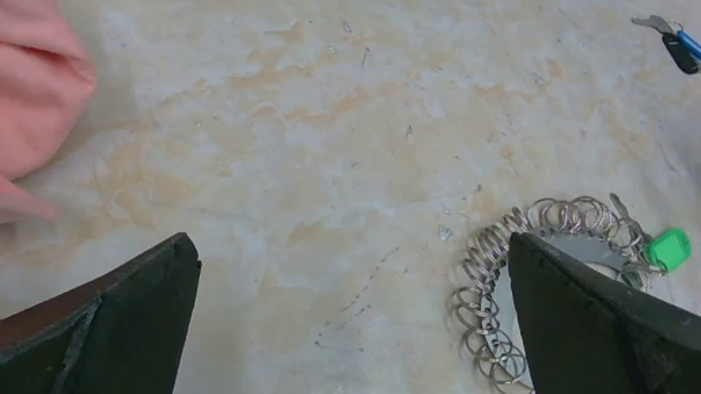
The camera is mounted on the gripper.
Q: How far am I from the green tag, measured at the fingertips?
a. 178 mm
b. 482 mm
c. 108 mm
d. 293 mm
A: d
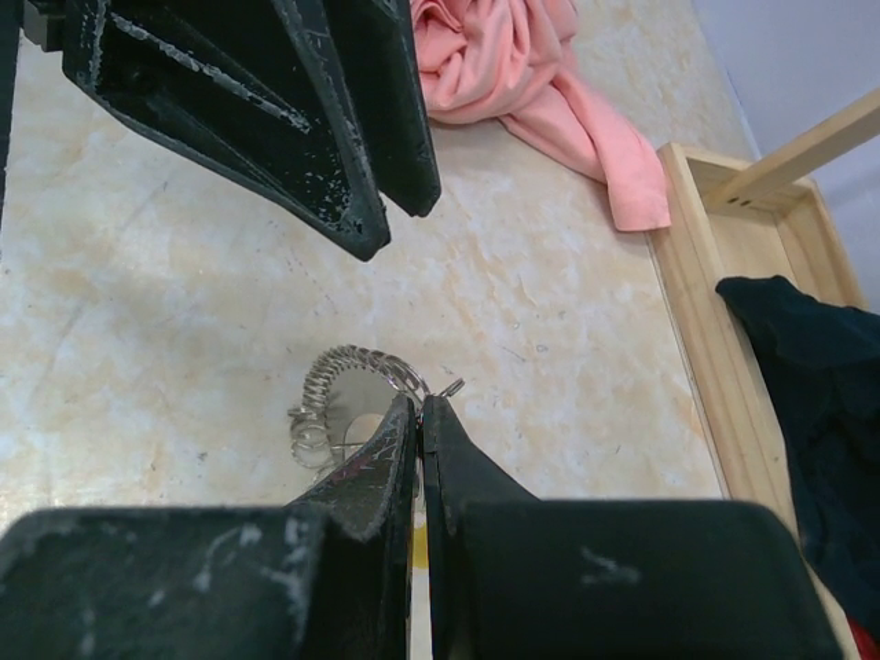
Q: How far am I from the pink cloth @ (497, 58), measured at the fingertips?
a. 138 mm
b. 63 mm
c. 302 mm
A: c
